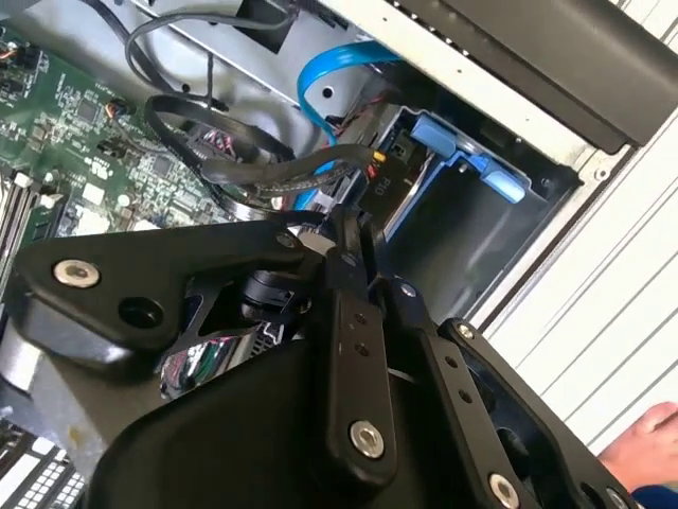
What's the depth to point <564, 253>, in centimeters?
33.2 cm
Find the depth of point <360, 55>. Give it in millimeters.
142 mm
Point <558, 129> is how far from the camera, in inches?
5.5 in
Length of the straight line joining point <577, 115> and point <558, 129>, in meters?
0.007 m
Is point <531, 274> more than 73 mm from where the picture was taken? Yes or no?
yes
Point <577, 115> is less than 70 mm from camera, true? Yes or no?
no
